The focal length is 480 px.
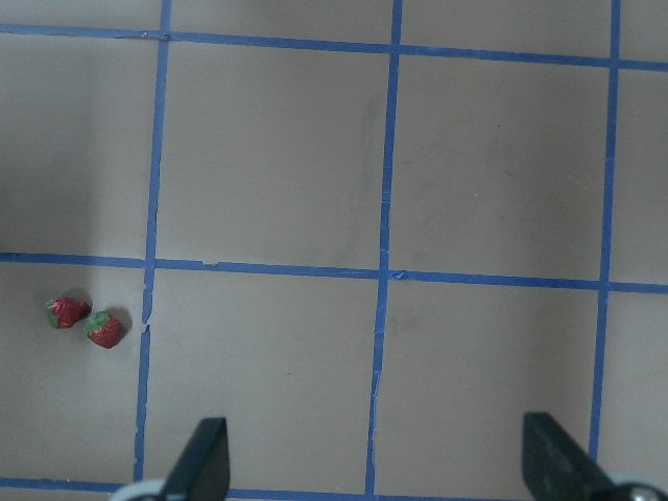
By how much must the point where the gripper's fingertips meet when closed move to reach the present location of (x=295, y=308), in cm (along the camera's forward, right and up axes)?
(34.6, -5.3, -0.1)

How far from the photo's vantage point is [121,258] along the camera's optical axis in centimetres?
50.3

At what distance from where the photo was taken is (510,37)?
51.6cm

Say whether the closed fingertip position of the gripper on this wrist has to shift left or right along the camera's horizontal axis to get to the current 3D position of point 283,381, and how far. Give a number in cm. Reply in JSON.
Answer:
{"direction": "left", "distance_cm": 6.6}

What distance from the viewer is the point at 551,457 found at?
12.6 cm

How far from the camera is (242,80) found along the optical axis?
0.508 metres

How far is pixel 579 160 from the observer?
1.692 ft

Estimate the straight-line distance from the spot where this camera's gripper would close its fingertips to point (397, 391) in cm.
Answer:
36.3

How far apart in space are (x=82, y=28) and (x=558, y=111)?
509 mm

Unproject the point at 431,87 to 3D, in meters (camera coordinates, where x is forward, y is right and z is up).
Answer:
(0.513, 0.102, 0.175)

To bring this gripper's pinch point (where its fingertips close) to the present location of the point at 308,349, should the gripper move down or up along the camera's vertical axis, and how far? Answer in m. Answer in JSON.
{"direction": "down", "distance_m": 0.043}

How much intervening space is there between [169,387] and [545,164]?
1.508 feet

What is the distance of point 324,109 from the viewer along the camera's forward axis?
0.510 metres

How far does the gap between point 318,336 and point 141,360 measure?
7.30 inches

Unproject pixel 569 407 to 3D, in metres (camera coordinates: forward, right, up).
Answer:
(0.513, 0.248, -0.165)

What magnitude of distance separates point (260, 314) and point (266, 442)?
0.133 m

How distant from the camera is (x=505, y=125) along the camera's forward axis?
0.514 m

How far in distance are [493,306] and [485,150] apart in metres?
0.165

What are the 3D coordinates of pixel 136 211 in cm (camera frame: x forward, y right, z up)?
(50.4, -20.7, 4.3)

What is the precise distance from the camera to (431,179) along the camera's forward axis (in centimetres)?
51.2

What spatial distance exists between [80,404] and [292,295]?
24.6cm

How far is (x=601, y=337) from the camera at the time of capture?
515mm
